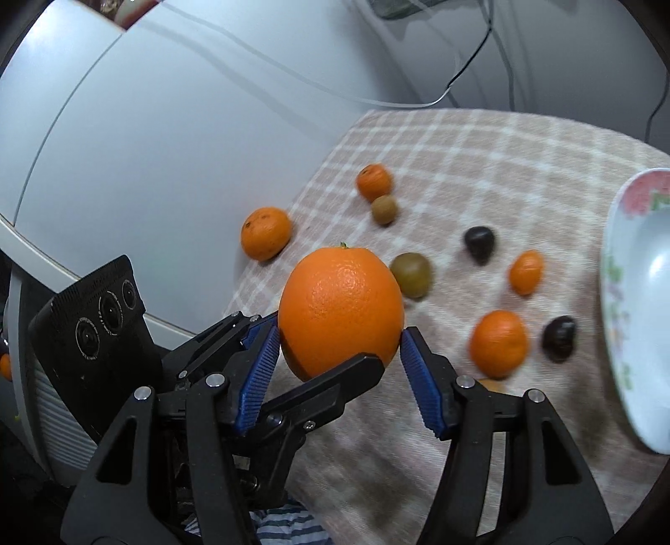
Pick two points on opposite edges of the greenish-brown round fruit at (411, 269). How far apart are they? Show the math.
Physical size ≈ 3.4 cm
Edges: (403, 253), (425, 295)
Size in the image = √((425 - 403)² + (295 - 253)²) = 47 px
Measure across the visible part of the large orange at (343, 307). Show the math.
Physical size ≈ 5.8 cm
Edges: (278, 320), (402, 297)
Size in the image = √((402 - 278)² + (320 - 297)²) = 126 px
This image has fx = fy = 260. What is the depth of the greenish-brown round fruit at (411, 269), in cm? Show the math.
Depth = focal length · physical size / size in the image = 260 · 3.4 / 47 = 18.8 cm
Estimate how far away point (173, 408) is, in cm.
6.3
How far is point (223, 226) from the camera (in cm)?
34.7
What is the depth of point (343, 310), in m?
0.103
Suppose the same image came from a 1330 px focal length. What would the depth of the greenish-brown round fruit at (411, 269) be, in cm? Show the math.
Depth = focal length · physical size / size in the image = 1330 · 3.4 / 47 = 96.2 cm
